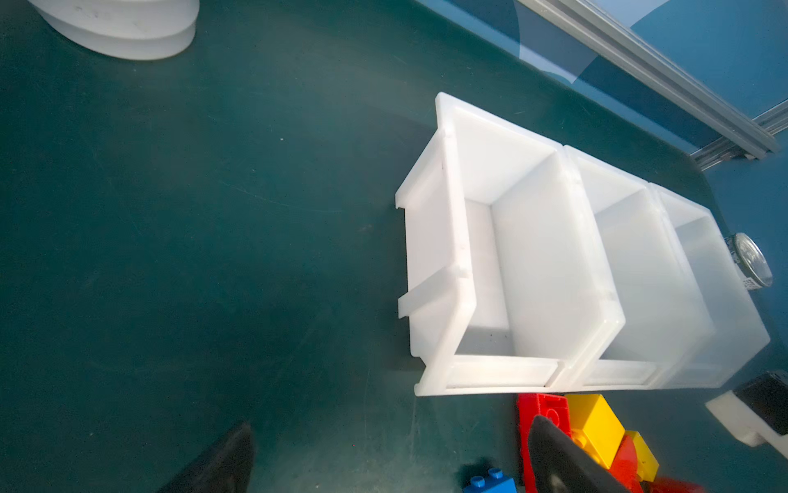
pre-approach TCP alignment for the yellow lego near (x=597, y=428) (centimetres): right: 15.9 / down: 10.9
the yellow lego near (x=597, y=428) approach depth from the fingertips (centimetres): 7.1
